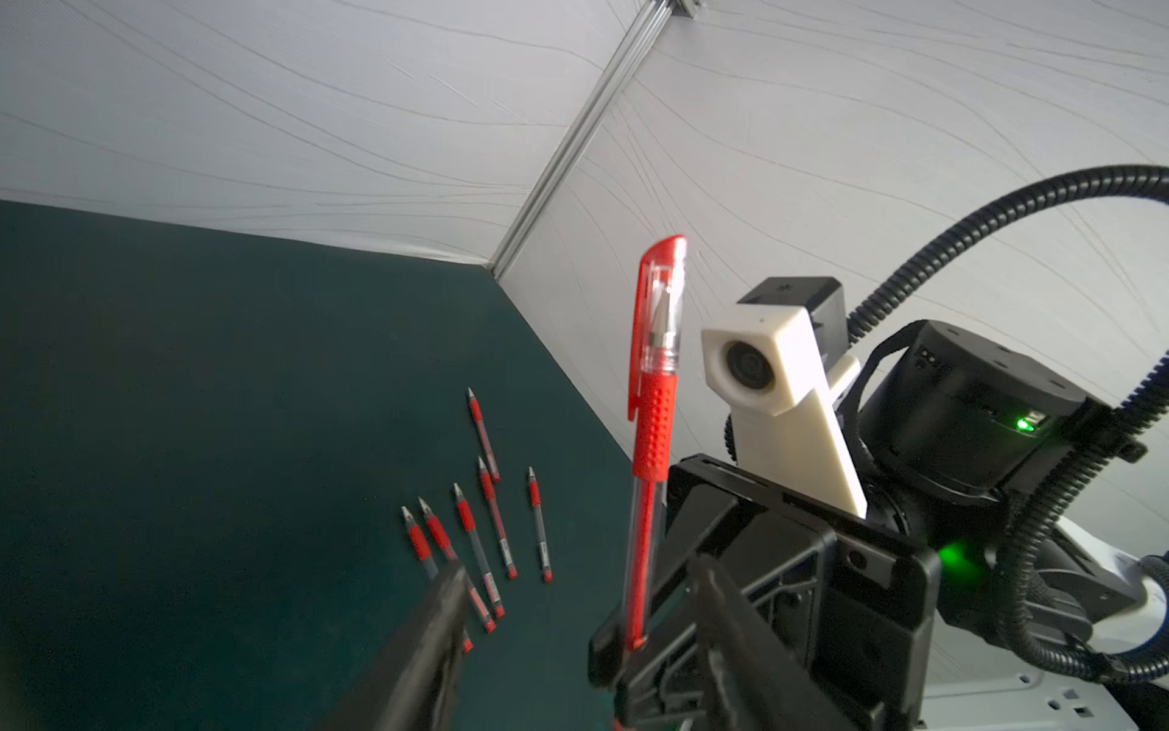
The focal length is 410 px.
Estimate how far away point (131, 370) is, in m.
0.336
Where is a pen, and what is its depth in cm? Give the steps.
Location: (663, 262)
Edge pixels: (633, 651), (662, 240)
Size in pixels = √((662 − 633)² + (651 − 240)²) = 412 px
True size ≈ 10.9 cm
Depth = focal length × true size ÷ size in pixels = 410 × 10.9 ÷ 412 = 10.8 cm
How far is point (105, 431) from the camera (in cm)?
29.9
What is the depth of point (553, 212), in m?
0.837
